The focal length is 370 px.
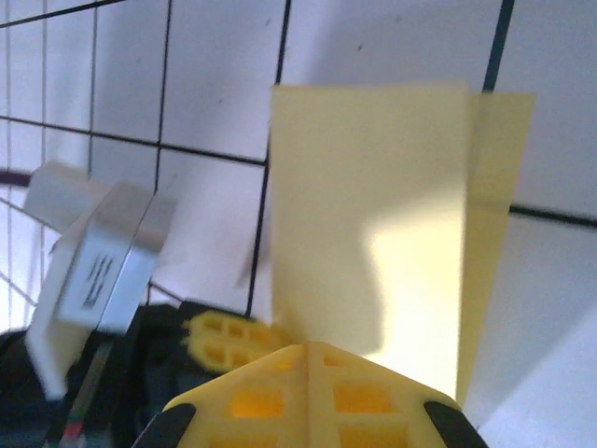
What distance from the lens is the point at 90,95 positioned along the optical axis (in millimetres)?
304

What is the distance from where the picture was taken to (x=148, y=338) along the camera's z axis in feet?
0.52

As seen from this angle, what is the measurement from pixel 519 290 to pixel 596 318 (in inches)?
0.89

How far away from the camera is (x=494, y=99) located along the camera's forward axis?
5.14 inches

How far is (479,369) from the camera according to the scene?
0.14 meters

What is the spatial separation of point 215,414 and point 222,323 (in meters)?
0.12

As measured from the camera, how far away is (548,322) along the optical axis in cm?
12.6

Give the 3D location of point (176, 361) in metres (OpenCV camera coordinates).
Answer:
(-0.049, 0.054, 0.148)

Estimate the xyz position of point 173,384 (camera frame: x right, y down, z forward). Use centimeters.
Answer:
(-4.9, 6.1, 14.3)

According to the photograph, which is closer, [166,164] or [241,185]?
[241,185]

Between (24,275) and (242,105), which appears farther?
(24,275)

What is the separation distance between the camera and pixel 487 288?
0.14 metres

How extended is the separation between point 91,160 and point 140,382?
0.23 metres

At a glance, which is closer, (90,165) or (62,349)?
(62,349)

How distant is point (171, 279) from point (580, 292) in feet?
0.74

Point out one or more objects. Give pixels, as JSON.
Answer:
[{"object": "paper", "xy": [373, 187]}]

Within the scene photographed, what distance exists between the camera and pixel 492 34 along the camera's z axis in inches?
5.10

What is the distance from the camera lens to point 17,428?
133 mm
